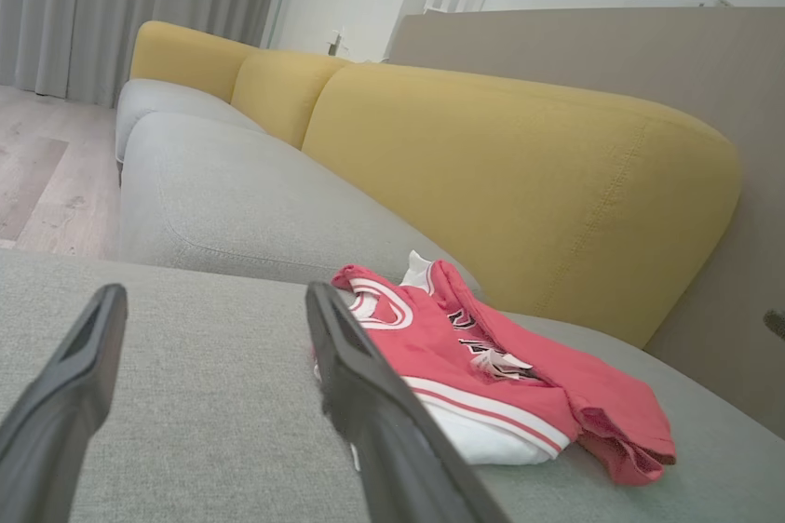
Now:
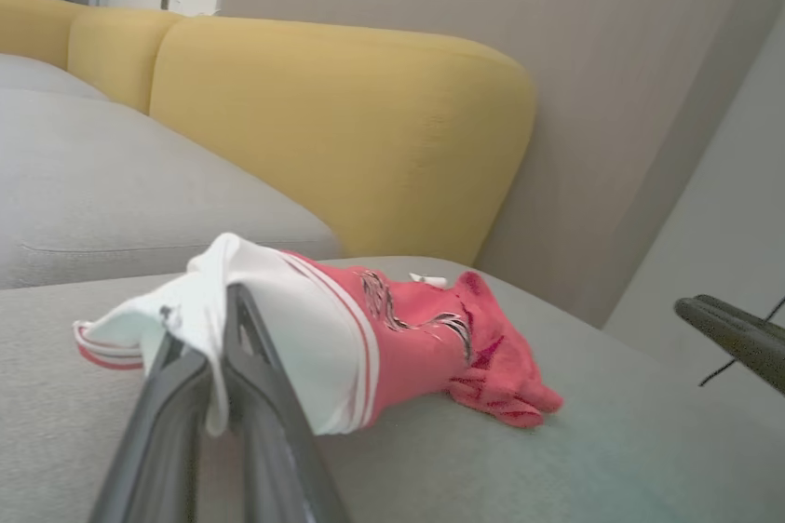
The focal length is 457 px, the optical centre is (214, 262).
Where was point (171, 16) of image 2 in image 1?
[338, 61]
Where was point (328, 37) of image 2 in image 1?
[501, 90]
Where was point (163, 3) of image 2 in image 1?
[331, 49]
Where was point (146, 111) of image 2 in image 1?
[299, 146]
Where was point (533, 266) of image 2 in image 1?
[716, 365]
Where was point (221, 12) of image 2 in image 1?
[389, 60]
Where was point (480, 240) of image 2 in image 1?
[654, 325]
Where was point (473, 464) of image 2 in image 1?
[601, 509]
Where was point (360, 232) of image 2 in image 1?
[509, 289]
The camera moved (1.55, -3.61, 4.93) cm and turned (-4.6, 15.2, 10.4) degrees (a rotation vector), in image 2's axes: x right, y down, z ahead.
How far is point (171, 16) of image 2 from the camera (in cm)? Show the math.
In image 1: (338, 61)
Lens distortion: small
Corrected for the turn = (338, 61) rotated by (4.6, -15.2, -10.4) degrees = (175, 13)
Parallax in x = 175 - 171 = 4 px, too small to triangulate
Depth by eye ~ 157.4 cm
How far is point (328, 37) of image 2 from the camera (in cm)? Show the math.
In image 1: (501, 90)
Lens distortion: small
Corrected for the turn = (501, 90) rotated by (4.6, -15.2, -10.4) degrees = (326, 33)
Parallax in y = 33 - 37 = -4 px, too small to triangulate
Depth by eye ~ 90.5 cm
